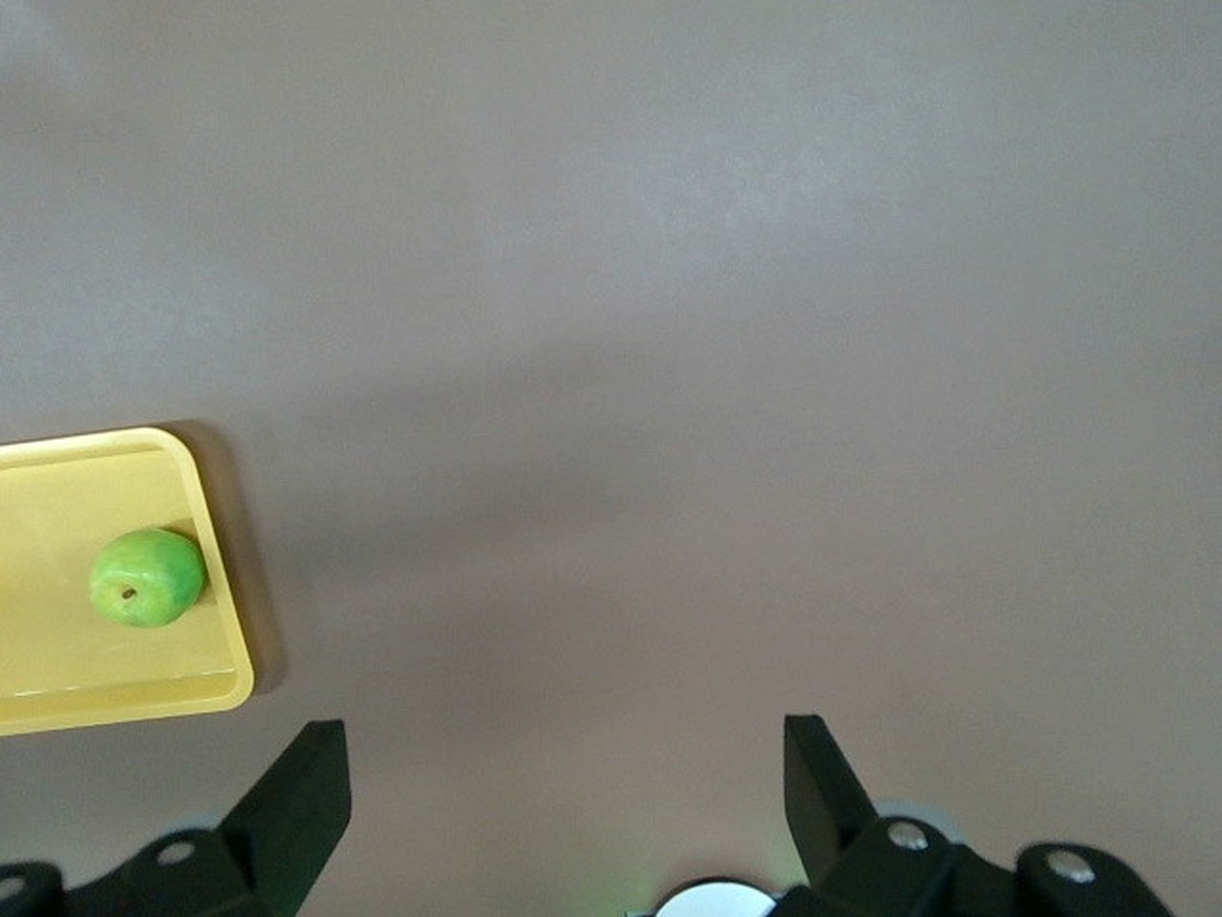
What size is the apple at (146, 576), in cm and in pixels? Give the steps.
True size ≈ 7.9 cm
Opposite edges: (131, 624), (163, 529)
Size in the image = √((163 − 131)² + (624 − 529)²) = 100 px
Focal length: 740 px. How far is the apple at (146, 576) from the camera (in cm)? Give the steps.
Distance = focal length × true size / size in the image = 740 × 7.9 / 100 = 58.5 cm
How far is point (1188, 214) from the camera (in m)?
0.567
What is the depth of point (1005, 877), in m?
0.102
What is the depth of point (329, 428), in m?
0.626
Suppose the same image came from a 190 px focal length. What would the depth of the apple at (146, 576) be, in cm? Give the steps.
Distance = focal length × true size / size in the image = 190 × 7.9 / 100 = 15.0 cm
